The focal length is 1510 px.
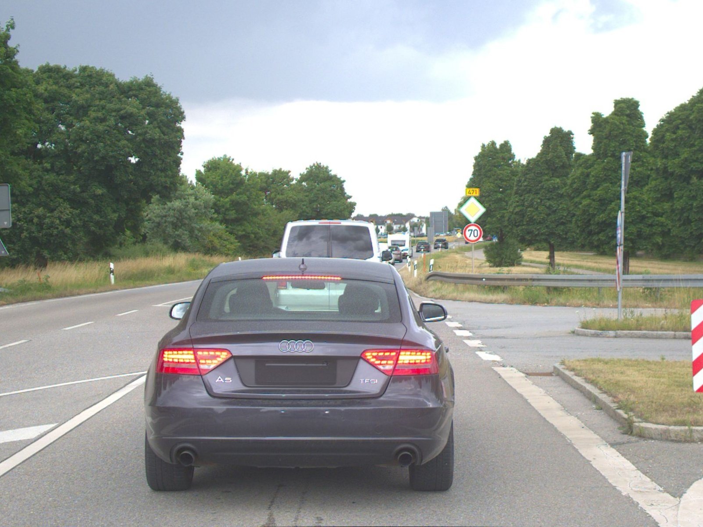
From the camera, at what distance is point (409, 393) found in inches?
318

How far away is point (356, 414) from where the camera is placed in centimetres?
802

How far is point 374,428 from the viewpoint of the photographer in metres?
7.97

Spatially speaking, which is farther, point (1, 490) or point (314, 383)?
point (1, 490)

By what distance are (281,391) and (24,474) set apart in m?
2.52

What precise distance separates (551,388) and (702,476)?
19.4 feet

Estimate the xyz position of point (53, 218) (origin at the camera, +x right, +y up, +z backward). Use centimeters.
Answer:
(-1355, 203, -6871)

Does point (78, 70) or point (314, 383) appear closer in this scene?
point (314, 383)

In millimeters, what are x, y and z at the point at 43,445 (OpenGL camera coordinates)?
(-2291, -1342, -11238)

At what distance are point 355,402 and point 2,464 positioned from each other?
3274mm

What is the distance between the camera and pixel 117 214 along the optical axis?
70.8 m

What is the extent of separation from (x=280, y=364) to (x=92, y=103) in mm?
64264

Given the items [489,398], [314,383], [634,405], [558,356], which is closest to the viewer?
[314,383]

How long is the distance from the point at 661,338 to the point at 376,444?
17337 mm

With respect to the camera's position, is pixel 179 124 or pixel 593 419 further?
pixel 179 124

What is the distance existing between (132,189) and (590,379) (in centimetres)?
5766

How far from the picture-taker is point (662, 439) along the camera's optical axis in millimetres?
11443

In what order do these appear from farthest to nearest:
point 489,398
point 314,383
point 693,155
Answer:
point 693,155
point 489,398
point 314,383

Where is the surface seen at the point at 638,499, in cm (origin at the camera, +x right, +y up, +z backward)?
(172, -140, -898)

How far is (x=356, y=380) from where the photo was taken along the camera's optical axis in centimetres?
803

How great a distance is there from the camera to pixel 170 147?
7164cm

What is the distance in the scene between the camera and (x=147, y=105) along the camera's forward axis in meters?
71.0

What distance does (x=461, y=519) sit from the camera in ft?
27.3
